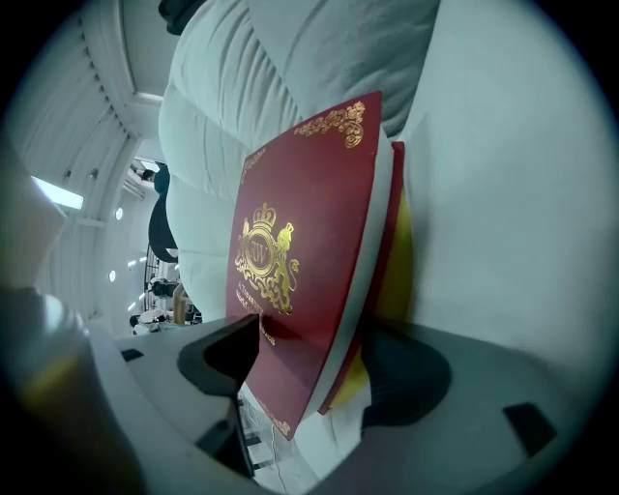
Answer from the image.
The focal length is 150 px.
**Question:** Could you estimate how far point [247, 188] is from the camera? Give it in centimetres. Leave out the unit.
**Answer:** 12

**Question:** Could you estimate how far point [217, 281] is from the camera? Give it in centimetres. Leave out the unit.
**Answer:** 34

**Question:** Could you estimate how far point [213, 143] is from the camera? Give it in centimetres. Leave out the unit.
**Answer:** 22

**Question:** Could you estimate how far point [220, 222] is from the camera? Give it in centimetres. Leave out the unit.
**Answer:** 33

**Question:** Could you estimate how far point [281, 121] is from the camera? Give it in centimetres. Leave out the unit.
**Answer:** 17

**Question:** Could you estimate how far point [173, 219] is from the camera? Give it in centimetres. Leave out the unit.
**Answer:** 35

